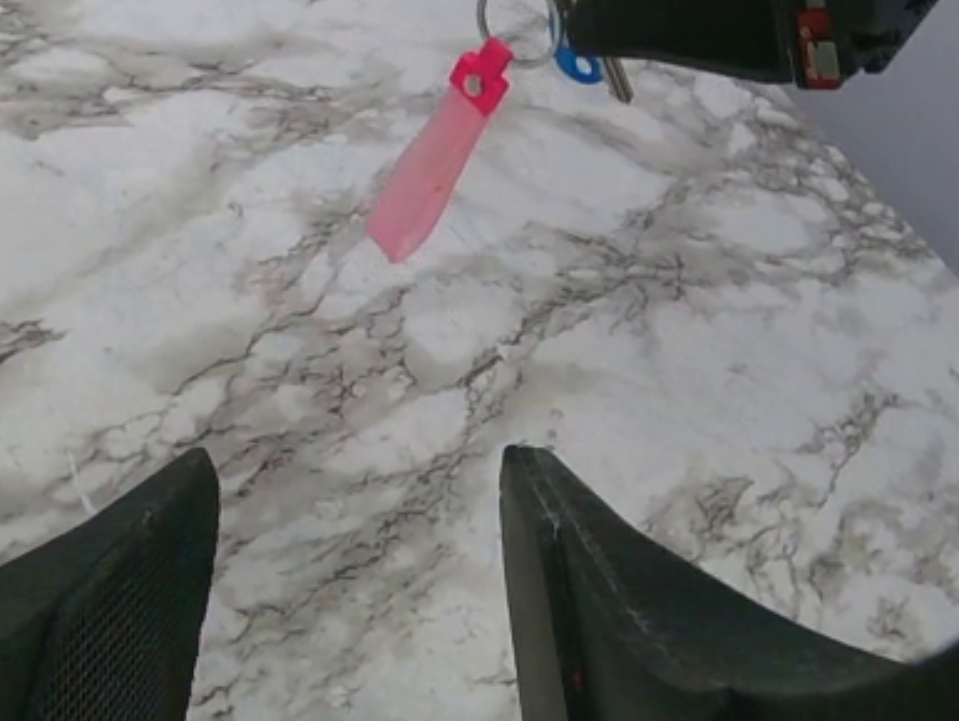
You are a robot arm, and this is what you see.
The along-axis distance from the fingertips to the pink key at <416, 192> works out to 0.192 m.
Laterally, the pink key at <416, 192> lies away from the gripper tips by 0.012 m right.
